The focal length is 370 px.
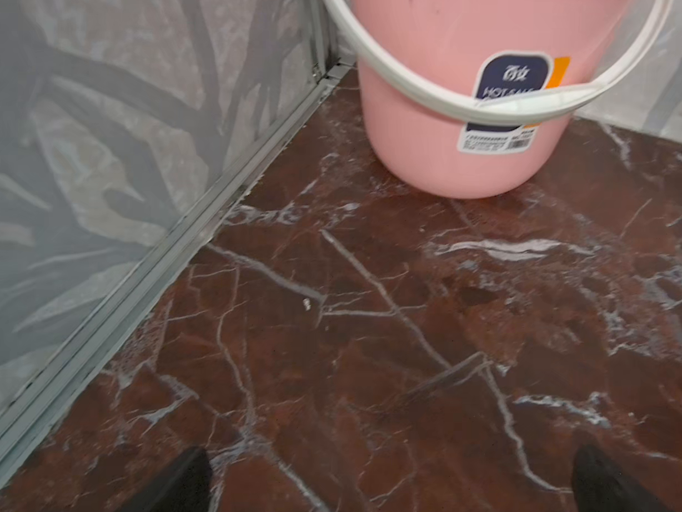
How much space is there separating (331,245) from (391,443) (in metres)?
0.141

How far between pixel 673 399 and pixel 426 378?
0.154 metres

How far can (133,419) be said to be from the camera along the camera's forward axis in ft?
0.782

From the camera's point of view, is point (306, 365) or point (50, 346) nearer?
point (306, 365)

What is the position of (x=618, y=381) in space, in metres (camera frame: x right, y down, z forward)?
(0.177, 0.074, 0.216)

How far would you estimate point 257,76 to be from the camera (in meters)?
0.424

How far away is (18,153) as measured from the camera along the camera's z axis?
26.3 cm

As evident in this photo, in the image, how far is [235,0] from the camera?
14.49 inches

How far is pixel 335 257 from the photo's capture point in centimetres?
28.9

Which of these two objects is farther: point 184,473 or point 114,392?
point 114,392

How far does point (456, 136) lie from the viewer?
24.1 centimetres

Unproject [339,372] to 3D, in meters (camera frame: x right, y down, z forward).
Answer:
(0.001, 0.069, 0.240)

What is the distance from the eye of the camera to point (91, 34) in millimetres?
276

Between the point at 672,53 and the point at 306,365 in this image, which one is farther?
the point at 672,53

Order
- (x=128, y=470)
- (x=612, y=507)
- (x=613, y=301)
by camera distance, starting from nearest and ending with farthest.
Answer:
1. (x=612, y=507)
2. (x=128, y=470)
3. (x=613, y=301)

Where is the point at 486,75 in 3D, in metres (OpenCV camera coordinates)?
(0.082, -0.095, 0.201)

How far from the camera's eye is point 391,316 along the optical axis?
0.258 metres

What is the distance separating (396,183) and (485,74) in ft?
0.443

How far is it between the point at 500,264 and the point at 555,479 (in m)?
0.135

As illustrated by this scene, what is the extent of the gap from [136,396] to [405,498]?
169mm

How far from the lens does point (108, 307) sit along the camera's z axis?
1.125 ft

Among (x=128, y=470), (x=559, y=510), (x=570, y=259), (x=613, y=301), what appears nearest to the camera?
(x=559, y=510)

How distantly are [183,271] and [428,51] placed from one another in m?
0.221
